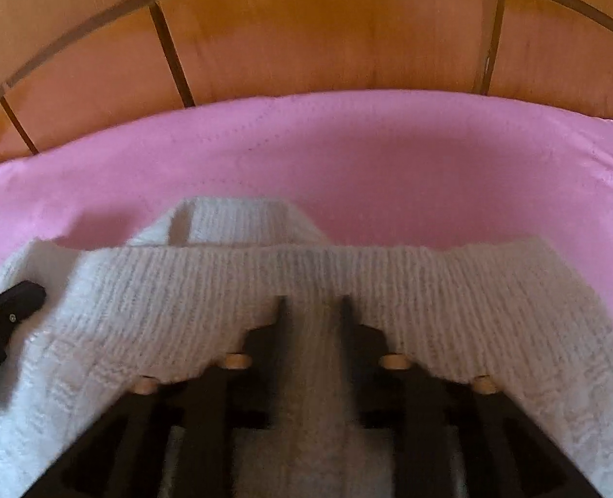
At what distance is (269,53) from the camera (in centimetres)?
29.2

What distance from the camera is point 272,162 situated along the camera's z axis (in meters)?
0.232

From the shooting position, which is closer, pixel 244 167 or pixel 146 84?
pixel 244 167

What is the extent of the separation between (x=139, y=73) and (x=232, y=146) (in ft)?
0.681

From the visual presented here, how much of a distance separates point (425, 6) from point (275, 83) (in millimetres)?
202

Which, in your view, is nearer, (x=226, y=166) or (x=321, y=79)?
(x=226, y=166)

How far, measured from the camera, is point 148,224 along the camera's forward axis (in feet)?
0.673

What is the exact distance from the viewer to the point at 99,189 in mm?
244

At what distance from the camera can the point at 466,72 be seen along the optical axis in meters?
0.285

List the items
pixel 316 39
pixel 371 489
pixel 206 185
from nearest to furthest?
pixel 371 489 < pixel 206 185 < pixel 316 39

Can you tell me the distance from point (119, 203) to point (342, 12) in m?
0.294

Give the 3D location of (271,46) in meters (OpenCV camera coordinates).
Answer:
(-0.041, -0.228, 0.285)

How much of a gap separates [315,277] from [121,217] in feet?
0.580

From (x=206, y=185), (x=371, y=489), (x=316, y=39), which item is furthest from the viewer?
(x=316, y=39)

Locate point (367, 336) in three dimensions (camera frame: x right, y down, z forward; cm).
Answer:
(2.3, 3.3, 10.8)

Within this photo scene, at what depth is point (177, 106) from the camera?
344 mm

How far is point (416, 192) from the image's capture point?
19.9cm

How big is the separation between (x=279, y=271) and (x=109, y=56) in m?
0.379

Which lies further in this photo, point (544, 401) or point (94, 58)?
point (94, 58)

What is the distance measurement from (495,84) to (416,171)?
234 mm

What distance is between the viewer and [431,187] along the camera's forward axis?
0.201 m

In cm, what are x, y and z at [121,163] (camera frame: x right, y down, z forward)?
(-19.5, -8.7, 26.4)

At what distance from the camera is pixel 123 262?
0.156m
